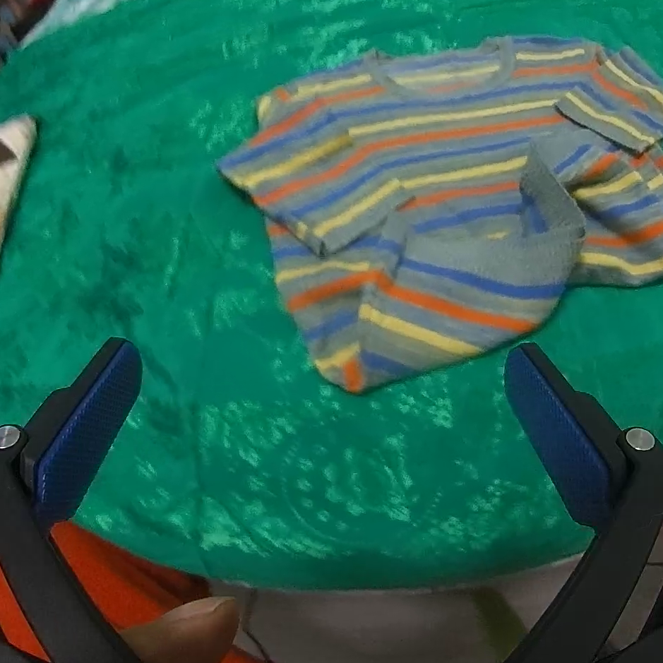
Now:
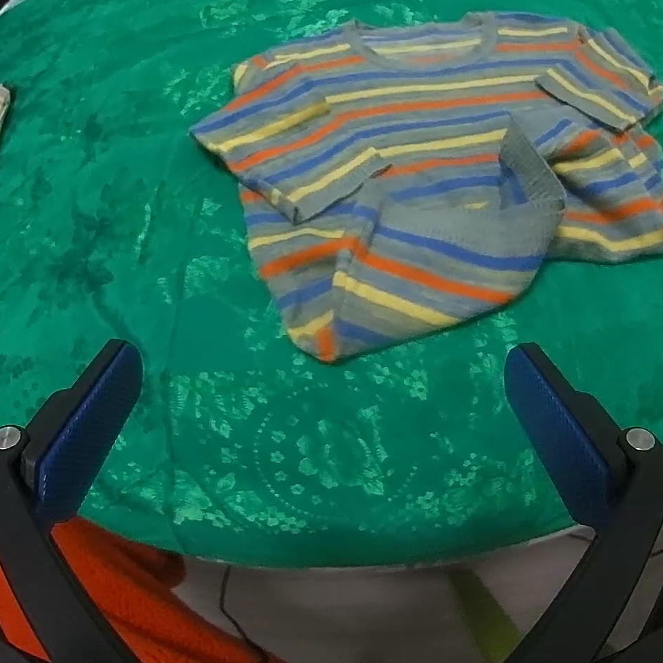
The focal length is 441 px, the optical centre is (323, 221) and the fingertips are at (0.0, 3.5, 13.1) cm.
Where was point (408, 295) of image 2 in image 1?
[431, 325]
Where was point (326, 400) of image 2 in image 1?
[352, 429]
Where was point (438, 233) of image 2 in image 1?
[460, 264]
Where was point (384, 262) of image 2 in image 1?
[408, 293]
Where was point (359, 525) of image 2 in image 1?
[384, 550]
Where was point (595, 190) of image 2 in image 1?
[615, 215]
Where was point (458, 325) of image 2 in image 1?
[482, 354]
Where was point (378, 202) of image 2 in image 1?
[402, 235]
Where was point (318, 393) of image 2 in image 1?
[344, 422]
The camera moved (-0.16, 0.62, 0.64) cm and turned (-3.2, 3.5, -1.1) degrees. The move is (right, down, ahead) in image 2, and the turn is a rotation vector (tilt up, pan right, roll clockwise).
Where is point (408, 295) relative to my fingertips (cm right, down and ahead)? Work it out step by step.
In image 1: (431, 325)
Lens distortion: small
With the camera's turn undone = (431, 325) rotated by (3.2, -3.5, 1.1) degrees = (400, 300)
Parallax in x = 400 − 408 = -8 px, too small to triangulate
Depth ≈ 27.5 cm
Right of the camera = (x − centre x) × depth ÷ focal length = (408 − 323) × 27.5 ÷ 441 = 5.3 cm
Down from the camera = (y − centre y) × depth ÷ focal length = (295 − 221) × 27.5 ÷ 441 = 4.6 cm
Offset = (right, down, depth) − fingertips = (5.3, 4.6, 27.5) − (0.0, 3.5, 13.1) = (5.3, 1.1, 14.4) cm
If I closed now, would that point be between the fingertips? no
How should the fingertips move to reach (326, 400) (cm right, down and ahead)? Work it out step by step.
In image 1: (352, 429)
Lens distortion: too large to triangulate
Depth ≈ 26.2 cm
Right of the camera ≈ 0.2 cm
Down from the camera ≈ 11.3 cm
Offset = (right, down, depth) − fingertips = (0.2, 11.3, 26.2) − (0.0, 3.5, 13.1) = (0.2, 7.8, 13.1) cm
If I closed now, would that point be between the fingertips? no
